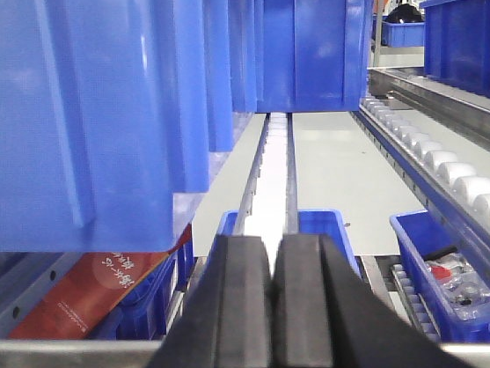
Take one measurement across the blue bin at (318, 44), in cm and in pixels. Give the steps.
Real size ≈ 14.5 cm
Edges: (263, 42), (369, 47)
Size in the image = √((369 - 263)² + (47 - 42)²) = 106 px
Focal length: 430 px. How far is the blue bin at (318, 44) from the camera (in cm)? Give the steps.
Depth = focal length × real size / size in the image = 430 × 14.5 / 106 = 58.8 cm
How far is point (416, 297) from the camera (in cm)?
96.6
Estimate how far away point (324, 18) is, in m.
0.58
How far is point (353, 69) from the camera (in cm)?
59.6
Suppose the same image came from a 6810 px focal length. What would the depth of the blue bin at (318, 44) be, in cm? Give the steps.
Depth = focal length × real size / size in the image = 6810 × 14.5 / 106 = 931.6 cm
